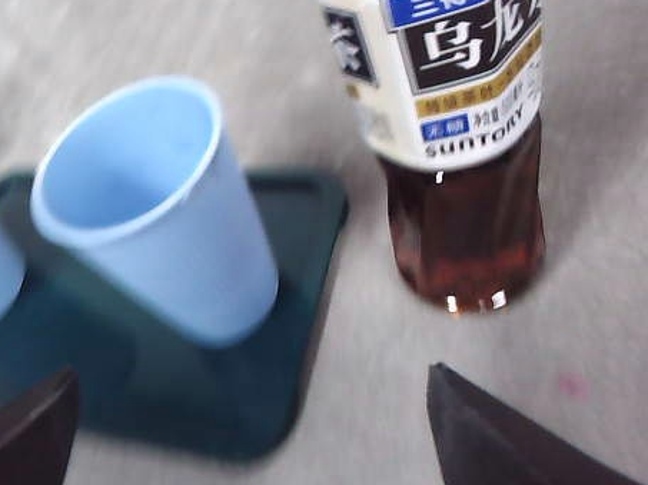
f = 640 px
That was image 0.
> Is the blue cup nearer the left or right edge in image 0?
Left
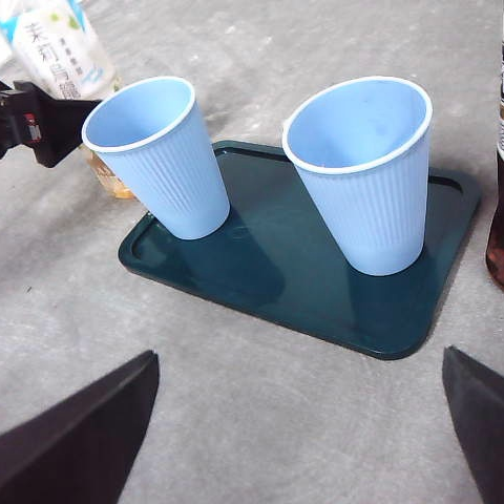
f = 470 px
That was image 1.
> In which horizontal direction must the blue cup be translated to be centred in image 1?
Right
